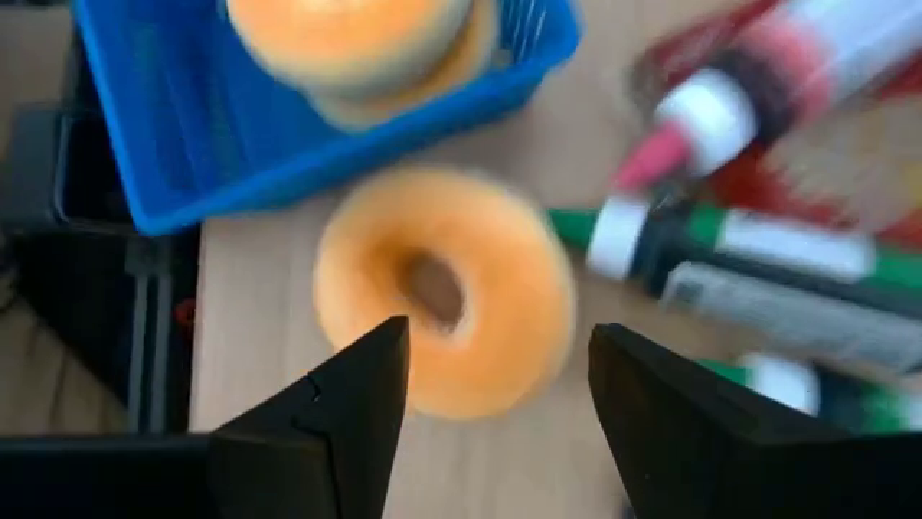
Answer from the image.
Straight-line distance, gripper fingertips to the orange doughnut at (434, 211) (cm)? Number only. 5.9
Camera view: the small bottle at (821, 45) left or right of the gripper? right
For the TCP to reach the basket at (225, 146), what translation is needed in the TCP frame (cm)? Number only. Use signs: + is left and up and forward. +11.3, +3.0, +11.3
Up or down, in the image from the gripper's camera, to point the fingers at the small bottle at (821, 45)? up
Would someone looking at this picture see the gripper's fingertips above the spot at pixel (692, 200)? no
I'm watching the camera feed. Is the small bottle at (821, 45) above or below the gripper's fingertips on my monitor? above
